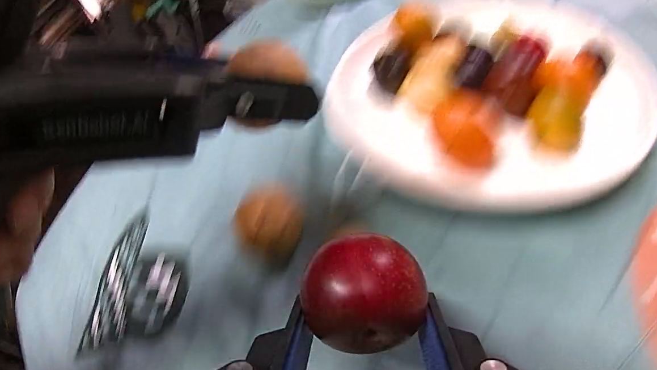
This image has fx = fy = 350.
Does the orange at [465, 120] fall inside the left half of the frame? no
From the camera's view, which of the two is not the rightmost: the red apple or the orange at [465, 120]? the red apple
